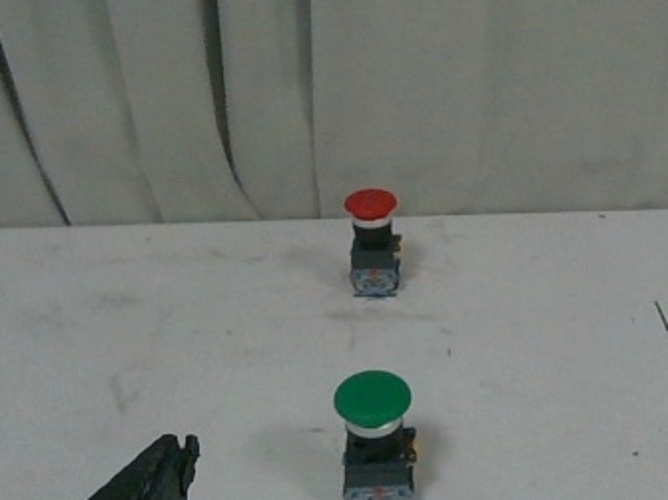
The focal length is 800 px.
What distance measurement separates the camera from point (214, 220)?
2.410ft

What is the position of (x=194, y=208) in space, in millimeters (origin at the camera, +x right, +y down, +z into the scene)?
(-122, -37, 725)

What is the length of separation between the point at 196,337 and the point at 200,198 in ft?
0.573

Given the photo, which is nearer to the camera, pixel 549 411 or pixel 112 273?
pixel 549 411

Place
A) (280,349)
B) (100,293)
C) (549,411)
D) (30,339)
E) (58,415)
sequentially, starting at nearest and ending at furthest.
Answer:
(549,411), (58,415), (280,349), (30,339), (100,293)

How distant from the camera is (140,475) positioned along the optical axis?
0.091 metres

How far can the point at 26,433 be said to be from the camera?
1.672 ft

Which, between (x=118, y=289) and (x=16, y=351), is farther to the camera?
(x=118, y=289)

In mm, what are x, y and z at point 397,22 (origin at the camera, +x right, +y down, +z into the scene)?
(49, -172, 600)

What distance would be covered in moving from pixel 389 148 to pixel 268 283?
152mm

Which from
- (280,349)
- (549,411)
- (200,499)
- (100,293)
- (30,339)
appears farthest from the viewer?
(100,293)

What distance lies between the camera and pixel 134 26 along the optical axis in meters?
0.612

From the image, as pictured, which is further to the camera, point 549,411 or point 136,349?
point 136,349

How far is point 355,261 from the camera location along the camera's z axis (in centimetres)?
59.3

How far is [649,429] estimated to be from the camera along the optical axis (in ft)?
1.494

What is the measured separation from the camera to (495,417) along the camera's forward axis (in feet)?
1.570

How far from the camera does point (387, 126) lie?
654 mm

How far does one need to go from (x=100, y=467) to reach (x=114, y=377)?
87 mm

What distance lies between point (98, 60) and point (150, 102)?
0.049 meters

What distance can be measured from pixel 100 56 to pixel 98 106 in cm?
4.4

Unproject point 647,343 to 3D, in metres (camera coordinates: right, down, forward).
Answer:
(0.216, 0.065, 0.527)

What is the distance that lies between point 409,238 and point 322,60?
0.543 feet

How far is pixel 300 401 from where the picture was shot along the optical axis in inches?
20.01
